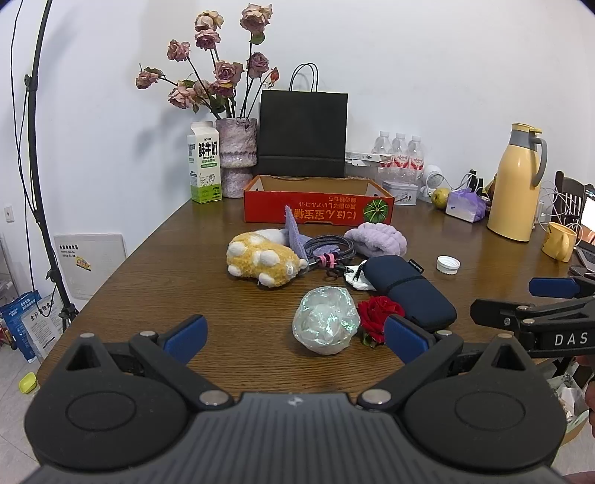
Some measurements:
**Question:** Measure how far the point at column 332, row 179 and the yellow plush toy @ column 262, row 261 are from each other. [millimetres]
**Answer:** 512 mm

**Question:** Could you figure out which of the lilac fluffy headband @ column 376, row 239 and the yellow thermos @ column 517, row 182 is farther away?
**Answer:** the yellow thermos

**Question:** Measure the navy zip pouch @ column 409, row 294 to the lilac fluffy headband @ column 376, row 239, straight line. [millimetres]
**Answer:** 135 mm

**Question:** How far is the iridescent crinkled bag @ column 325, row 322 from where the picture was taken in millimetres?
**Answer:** 230 mm

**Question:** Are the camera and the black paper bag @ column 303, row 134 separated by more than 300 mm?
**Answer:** yep

